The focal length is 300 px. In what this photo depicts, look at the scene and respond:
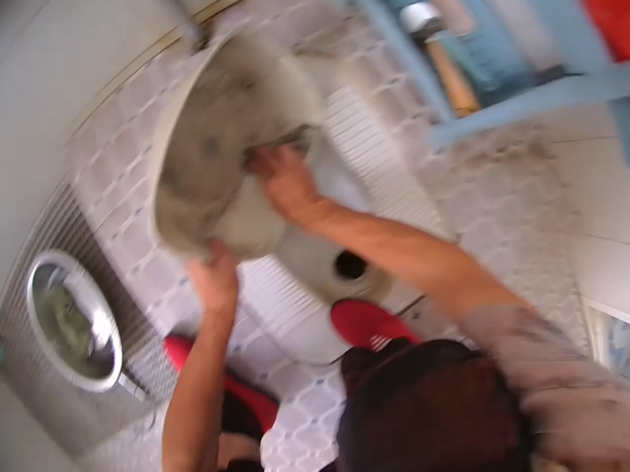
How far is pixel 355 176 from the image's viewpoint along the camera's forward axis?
1.634 feet

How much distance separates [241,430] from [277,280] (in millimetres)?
275

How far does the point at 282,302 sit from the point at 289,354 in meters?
0.096

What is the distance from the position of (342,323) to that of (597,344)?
36.17 inches

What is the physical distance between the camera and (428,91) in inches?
16.96

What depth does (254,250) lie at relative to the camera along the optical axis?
1.525 ft

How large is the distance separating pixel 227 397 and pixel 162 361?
11.30 inches

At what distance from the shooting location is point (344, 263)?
2.114 feet

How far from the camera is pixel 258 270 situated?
0.511 m

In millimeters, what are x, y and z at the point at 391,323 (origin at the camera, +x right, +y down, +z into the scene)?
(125, 149, 483)

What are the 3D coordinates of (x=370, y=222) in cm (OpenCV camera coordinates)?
(7.0, -1.7, 37.6)

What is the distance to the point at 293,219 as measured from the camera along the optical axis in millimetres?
445

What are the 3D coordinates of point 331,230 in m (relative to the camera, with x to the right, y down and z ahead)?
(0.022, -0.008, 0.411)

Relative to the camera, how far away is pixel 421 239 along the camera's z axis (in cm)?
32.9

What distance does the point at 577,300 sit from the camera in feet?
2.060

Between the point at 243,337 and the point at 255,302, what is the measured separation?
7.3 cm

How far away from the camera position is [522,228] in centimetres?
50.8
